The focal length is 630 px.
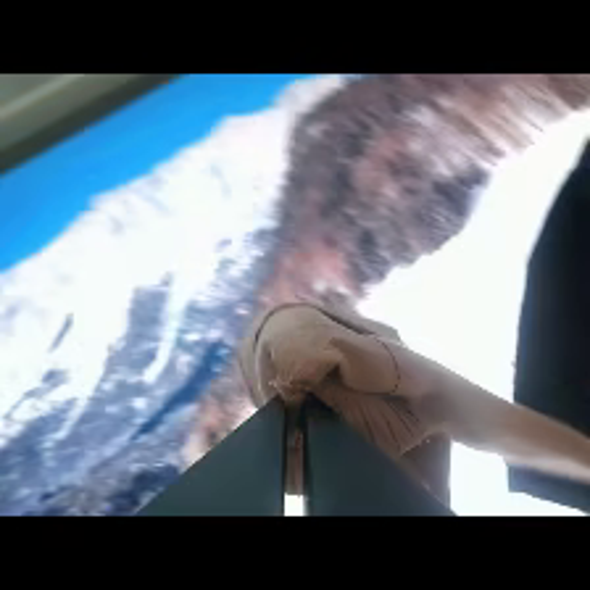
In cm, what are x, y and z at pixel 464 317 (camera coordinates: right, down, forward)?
(18.7, 1.2, 62.3)

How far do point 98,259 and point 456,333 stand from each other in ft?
1.33

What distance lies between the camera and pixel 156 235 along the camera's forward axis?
2.403 ft

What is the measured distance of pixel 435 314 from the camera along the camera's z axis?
63.0 centimetres

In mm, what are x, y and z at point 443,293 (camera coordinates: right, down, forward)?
(170, -12, 638)

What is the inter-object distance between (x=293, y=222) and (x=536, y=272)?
0.26 m

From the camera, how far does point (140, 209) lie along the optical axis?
2.469 feet

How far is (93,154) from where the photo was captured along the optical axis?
804 mm

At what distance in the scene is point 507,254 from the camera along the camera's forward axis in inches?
25.26

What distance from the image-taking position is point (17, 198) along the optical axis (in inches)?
31.26

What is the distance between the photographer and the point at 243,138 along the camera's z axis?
30.39 inches

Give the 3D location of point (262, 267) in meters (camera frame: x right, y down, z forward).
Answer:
(-0.014, -0.041, 0.691)

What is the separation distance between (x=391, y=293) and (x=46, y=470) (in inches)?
15.34

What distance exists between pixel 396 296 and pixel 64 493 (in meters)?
0.38

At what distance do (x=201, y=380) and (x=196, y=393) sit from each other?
0.01 meters

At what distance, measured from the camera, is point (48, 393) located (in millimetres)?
665

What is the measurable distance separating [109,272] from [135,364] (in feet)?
0.40

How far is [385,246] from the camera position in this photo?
675 mm
